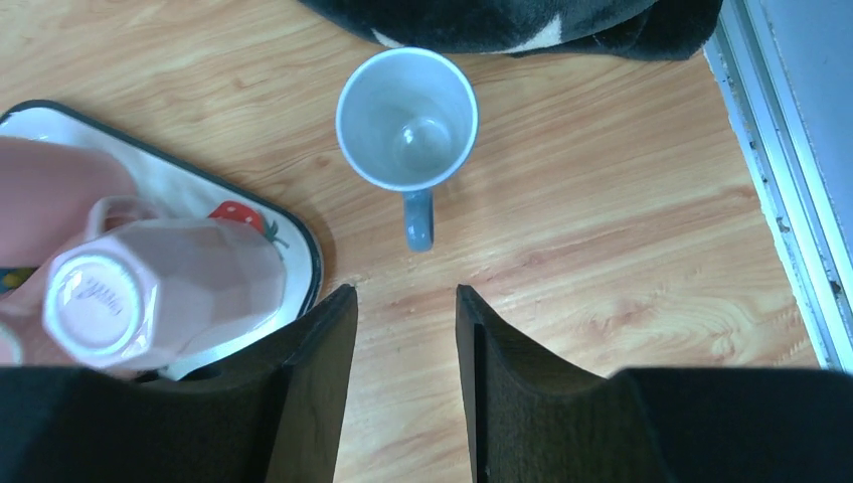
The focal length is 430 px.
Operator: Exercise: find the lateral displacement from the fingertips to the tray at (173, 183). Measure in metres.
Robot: 0.172 m to the left
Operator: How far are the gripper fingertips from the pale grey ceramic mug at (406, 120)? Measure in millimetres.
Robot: 165 mm
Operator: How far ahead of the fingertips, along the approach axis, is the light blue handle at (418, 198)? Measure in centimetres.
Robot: 8.1 cm
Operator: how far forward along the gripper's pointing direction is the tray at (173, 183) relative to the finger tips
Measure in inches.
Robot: 5.8 in
